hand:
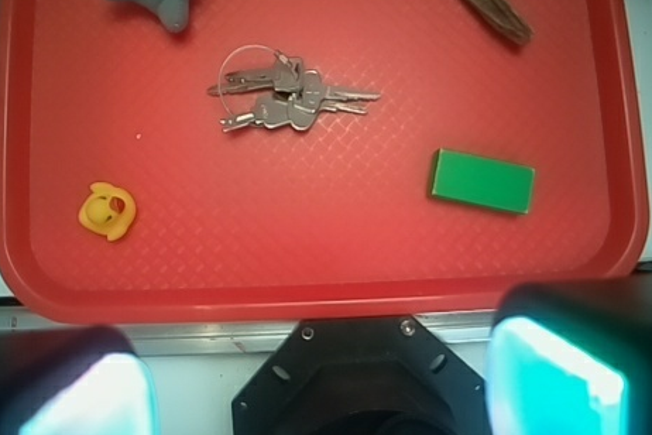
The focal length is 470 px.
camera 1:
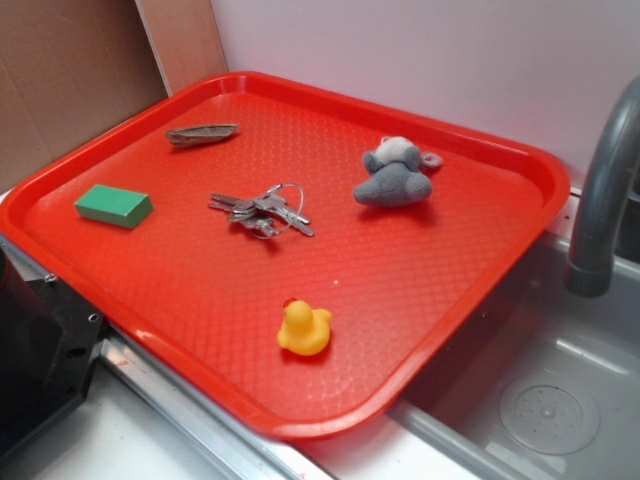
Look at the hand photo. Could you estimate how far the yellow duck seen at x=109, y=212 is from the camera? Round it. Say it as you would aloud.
twenty-eight centimetres

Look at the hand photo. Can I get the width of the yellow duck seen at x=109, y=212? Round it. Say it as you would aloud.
three centimetres

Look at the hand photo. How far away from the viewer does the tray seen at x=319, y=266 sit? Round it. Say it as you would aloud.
twenty-nine centimetres

